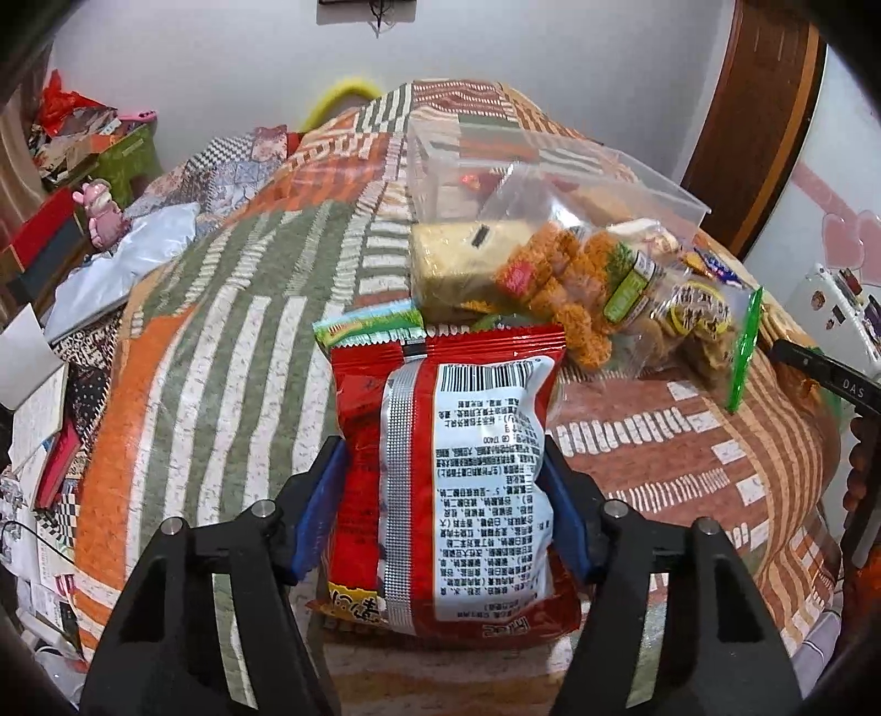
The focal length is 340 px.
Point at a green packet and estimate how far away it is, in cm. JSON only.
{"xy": [399, 319], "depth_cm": 17.2}
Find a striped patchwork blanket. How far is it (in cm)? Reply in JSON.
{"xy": [221, 406], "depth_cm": 14.2}
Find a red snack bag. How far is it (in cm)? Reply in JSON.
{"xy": [439, 545], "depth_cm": 7.9}
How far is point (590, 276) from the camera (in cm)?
14.7
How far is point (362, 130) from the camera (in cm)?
46.9
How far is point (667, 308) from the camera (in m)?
0.141
